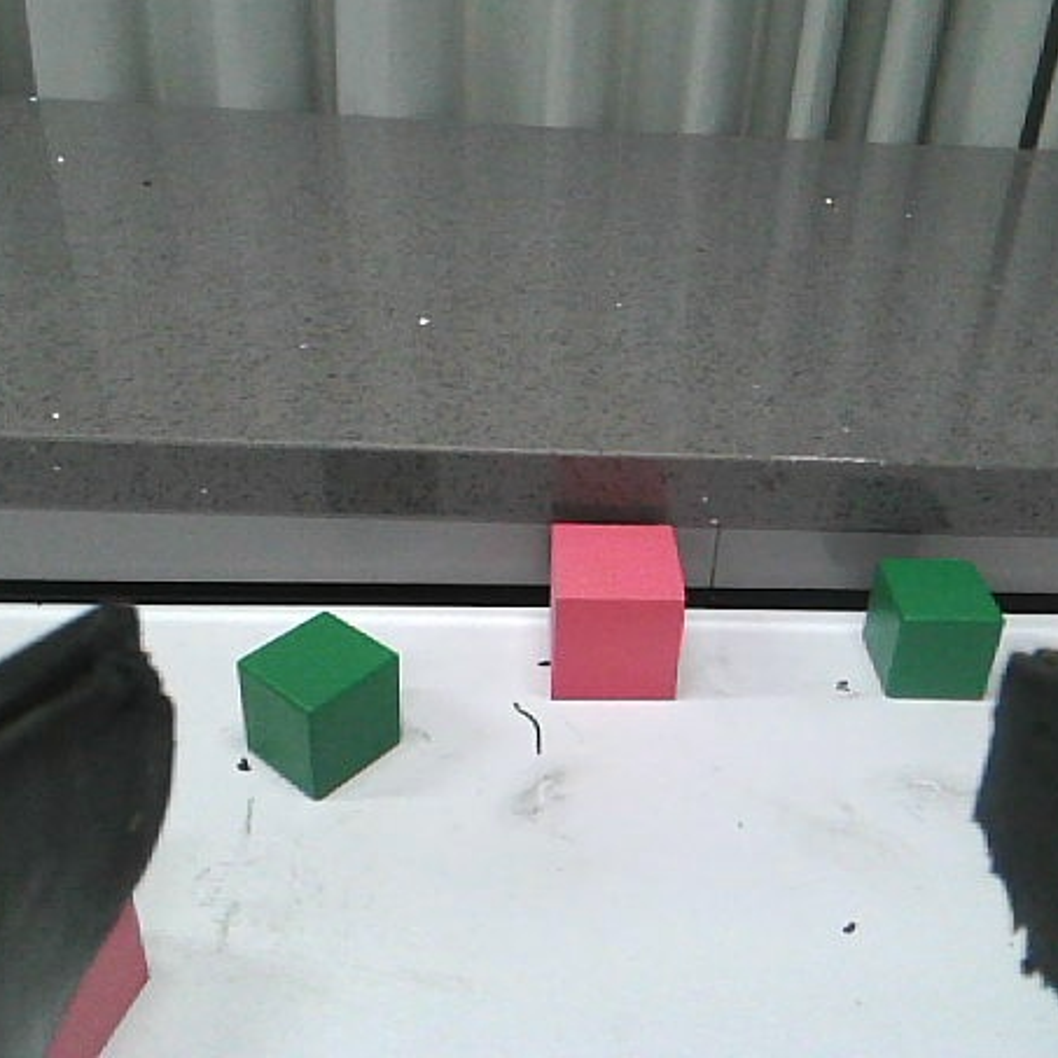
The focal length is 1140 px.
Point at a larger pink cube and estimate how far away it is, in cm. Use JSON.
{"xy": [615, 573], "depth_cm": 52.2}
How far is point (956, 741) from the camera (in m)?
0.527
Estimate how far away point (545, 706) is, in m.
0.530
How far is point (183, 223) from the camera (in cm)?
79.1
